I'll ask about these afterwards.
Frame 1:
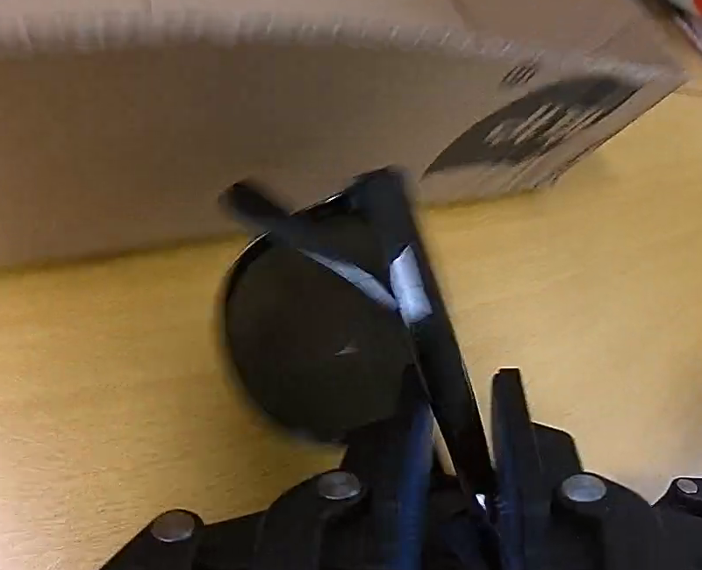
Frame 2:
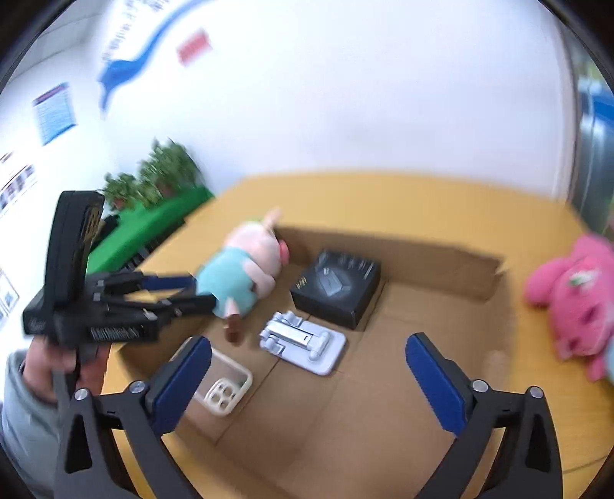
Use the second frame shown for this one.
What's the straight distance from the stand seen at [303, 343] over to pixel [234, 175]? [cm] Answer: It's about 101.5 cm.
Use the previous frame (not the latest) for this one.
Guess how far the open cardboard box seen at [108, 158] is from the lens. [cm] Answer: 9.8 cm or so.
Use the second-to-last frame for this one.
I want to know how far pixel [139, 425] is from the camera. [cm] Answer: Roughly 12.7 cm.
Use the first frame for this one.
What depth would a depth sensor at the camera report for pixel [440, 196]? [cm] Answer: Around 18.6 cm.
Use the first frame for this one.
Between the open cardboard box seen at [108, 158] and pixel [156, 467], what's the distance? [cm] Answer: That's roughly 7.5 cm.
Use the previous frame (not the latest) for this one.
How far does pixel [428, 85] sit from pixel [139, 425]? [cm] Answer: About 10.8 cm apart.
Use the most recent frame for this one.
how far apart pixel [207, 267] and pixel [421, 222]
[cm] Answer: approx 43.6 cm
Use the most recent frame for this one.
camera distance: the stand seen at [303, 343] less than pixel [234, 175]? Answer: yes
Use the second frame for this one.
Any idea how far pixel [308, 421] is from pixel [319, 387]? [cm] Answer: They're about 4.5 cm apart.
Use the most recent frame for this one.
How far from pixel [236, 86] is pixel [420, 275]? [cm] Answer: It comes to 96.5 cm.
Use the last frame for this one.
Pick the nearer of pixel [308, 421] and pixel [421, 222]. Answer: Pixel [308, 421], it seems.
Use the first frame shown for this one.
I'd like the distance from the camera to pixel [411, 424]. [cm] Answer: The camera is 9.8 cm from pixel [411, 424].
